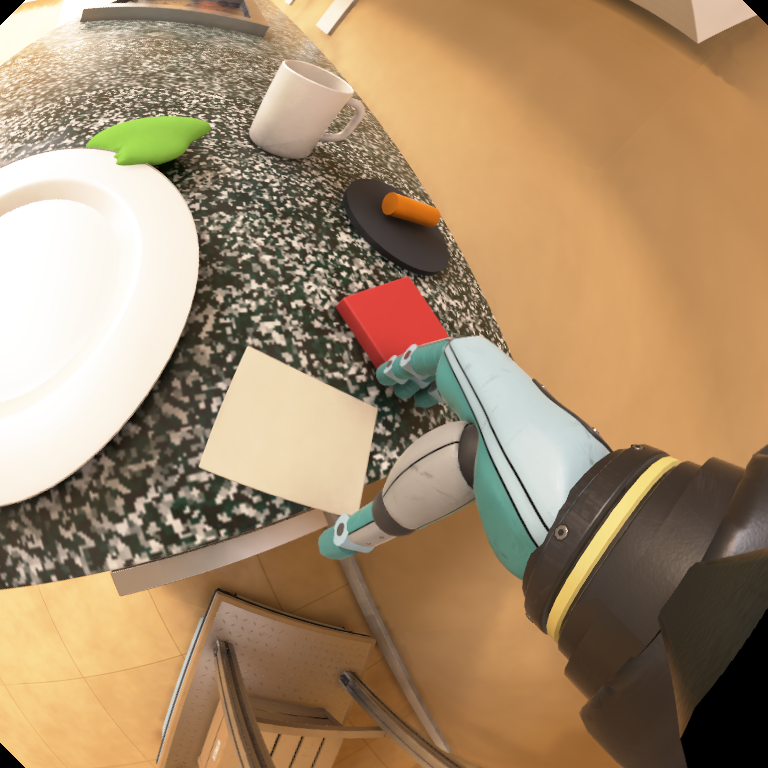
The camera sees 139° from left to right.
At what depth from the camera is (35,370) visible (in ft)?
0.305

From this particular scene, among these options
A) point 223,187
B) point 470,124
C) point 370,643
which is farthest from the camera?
point 370,643

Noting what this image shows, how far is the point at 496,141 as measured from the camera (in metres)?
0.418

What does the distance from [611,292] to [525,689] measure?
0.951 metres

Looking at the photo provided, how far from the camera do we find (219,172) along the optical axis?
8.41 inches

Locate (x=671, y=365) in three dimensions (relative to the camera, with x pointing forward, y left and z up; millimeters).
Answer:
(298, -383, 25)

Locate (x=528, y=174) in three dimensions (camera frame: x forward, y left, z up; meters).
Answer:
(0.397, -0.234, 0.339)

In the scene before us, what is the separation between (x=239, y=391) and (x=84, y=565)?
0.134 metres

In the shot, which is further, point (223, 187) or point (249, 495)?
point (223, 187)

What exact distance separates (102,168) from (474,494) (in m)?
0.313

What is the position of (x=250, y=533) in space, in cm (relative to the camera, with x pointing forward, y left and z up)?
(32.8, 16.0, -17.9)

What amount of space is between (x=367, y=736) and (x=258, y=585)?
597mm

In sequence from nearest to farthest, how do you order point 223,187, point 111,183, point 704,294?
point 111,183 < point 223,187 < point 704,294

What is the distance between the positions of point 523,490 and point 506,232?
50.1cm

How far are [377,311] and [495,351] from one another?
0.458ft

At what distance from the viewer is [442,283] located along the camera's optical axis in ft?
1.139

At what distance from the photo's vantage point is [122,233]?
140 millimetres

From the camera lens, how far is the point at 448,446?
97 millimetres

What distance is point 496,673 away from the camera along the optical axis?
0.569m

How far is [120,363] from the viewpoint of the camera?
12.0 centimetres

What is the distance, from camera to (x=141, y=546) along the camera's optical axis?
0.357 ft

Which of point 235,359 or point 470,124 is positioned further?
point 470,124
